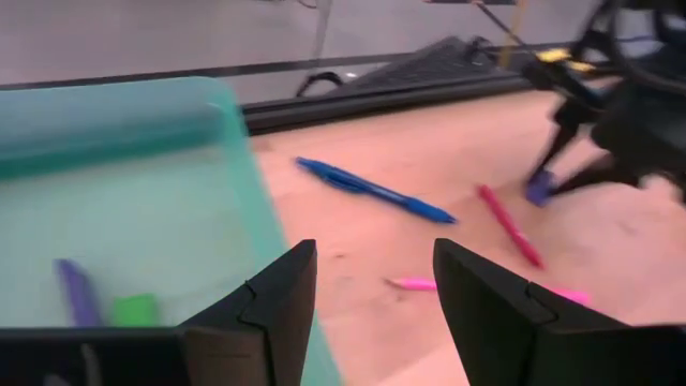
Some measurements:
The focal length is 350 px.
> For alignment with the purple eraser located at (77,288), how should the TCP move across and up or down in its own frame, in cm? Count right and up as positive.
(-16.0, -5.8)
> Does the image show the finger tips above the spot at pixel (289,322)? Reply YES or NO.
YES
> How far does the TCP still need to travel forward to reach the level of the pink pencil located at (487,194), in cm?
20.4
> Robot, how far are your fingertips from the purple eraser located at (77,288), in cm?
18.2
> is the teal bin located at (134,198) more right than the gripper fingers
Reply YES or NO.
NO
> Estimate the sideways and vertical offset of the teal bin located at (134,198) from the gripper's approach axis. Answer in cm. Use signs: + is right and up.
(-15.5, -2.6)
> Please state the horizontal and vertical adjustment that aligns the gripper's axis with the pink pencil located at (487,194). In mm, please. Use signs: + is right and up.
(119, -51)
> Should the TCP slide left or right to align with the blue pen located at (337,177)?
left
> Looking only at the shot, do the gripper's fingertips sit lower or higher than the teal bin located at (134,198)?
lower
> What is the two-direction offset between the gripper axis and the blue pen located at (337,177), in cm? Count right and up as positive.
(-1.8, -2.6)
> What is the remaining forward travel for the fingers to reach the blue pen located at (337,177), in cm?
17.3
